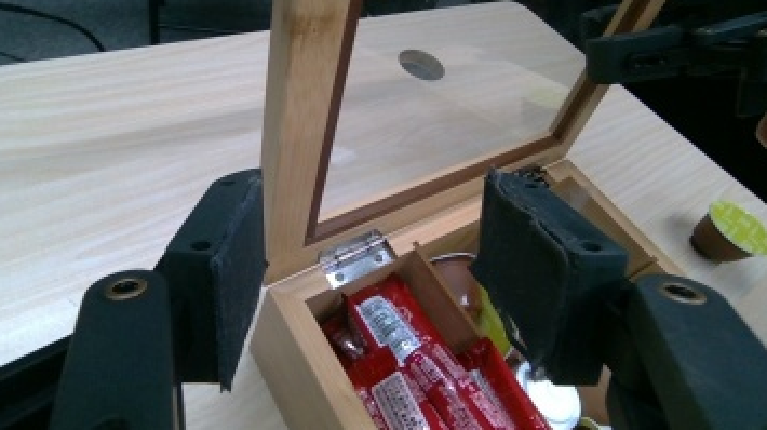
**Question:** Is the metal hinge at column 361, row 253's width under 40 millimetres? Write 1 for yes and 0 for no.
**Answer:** 1

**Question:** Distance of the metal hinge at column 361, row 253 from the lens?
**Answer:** It's roughly 228 millimetres from the lens.

